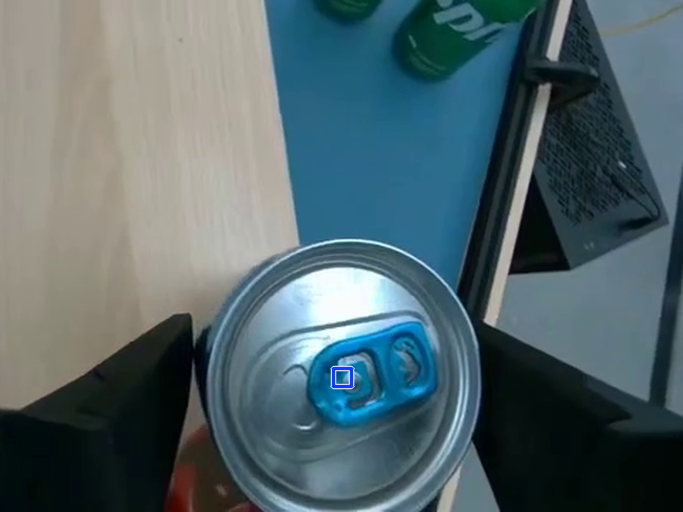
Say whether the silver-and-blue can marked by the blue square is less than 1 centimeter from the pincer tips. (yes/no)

No

